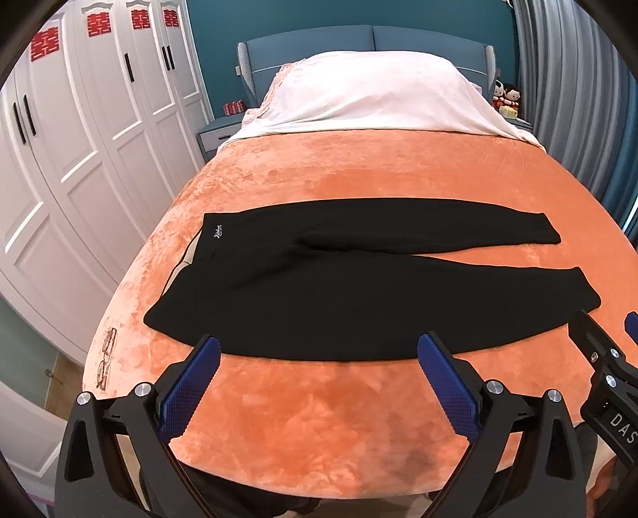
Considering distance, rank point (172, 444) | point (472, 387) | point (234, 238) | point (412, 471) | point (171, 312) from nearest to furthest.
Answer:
1. point (472, 387)
2. point (412, 471)
3. point (172, 444)
4. point (171, 312)
5. point (234, 238)

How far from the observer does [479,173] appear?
615 mm

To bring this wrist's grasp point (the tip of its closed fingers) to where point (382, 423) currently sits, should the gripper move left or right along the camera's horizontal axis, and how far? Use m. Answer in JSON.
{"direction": "right", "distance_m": 0.074}

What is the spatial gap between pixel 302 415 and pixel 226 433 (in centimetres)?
10.6

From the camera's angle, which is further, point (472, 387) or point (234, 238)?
point (234, 238)

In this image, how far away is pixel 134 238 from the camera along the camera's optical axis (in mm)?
1044

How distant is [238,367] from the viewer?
31.5 cm

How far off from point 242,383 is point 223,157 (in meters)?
0.883

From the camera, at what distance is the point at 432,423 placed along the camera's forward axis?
0.235 metres

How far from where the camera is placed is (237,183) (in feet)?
2.286

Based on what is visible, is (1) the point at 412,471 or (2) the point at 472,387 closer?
(2) the point at 472,387

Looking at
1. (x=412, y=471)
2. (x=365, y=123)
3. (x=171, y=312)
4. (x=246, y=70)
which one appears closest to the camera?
(x=412, y=471)

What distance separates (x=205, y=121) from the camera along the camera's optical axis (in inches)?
63.69

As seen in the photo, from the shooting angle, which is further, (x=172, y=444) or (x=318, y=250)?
(x=318, y=250)

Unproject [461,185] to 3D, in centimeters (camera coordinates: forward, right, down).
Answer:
(56.9, 38.2, -22.5)

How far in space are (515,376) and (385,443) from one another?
0.207 meters

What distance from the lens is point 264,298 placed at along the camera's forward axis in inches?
14.99

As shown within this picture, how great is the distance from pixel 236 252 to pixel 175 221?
295 mm

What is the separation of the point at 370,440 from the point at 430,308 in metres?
0.202

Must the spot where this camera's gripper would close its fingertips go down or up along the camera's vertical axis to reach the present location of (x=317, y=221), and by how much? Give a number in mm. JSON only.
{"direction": "up", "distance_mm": 131}

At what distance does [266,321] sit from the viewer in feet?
1.160

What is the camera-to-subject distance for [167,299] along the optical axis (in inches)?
15.45

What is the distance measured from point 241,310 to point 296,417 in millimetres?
184

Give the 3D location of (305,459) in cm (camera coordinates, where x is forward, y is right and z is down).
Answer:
(22.8, -1.8, 22.4)

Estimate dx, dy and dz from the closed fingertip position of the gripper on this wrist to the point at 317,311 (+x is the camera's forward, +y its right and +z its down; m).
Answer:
(0.225, -0.006, 0.028)

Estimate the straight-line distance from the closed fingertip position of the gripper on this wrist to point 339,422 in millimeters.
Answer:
196

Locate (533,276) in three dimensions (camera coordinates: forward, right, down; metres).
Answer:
(0.338, 0.398, 0.015)
